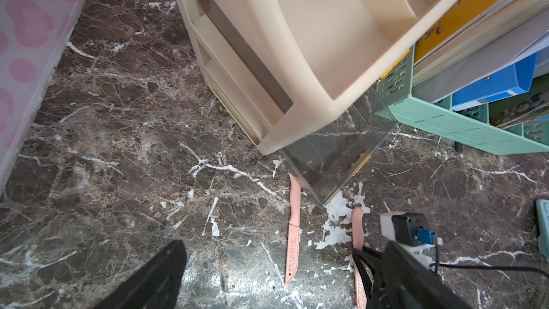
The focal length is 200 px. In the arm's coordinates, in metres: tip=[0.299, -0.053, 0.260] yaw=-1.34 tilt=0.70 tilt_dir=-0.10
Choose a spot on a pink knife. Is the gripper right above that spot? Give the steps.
Pink knife: pixel (292, 257)
Spot straight below the gripper: (242, 199)
Error right in the image ≈ 0.082 m
Error up in the image ≈ -0.088 m
Image right, in the arm's axes = (cos(yaw), sin(yaw)) = (cos(-1.34), sin(-1.34)) = (0.229, -0.973)
Image up, in the arm's axes = (-sin(yaw), cos(yaw)) = (0.973, 0.229)
Move = error right × image right + error up × image up = 0.082 × (0.229, -0.973) + (-0.088) × (0.973, 0.229) = (-0.067, -0.100) m
Target = tip + move = (0.299, -0.053) + (-0.067, -0.100) = (0.232, -0.153) m
Length of the move = √((-0.067)² + (-0.100)²) = 0.120 m
Lined up (within 0.02 m)? 0.120 ≥ 0.02, so no
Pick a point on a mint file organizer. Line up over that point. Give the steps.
Mint file organizer: pixel (465, 126)
Spot straight below the gripper: (242, 199)
Error right in the image ≈ 0.389 m
Error up in the image ≈ 0.115 m
Image right, in the arm's axes = (cos(yaw), sin(yaw)) = (cos(-1.34), sin(-1.34)) = (0.229, -0.973)
Image up, in the arm's axes = (-sin(yaw), cos(yaw)) = (0.973, 0.229)
Move = error right × image right + error up × image up = 0.389 × (0.229, -0.973) + 0.115 × (0.973, 0.229) = (0.201, -0.352) m
Target = tip + move = (0.299, -0.053) + (0.201, -0.352) = (0.500, -0.405) m
Length of the move = √(0.201² + (-0.352)²) = 0.405 m
Lined up to begin with (within 0.02 m)? 0.405 ≥ 0.02, so no
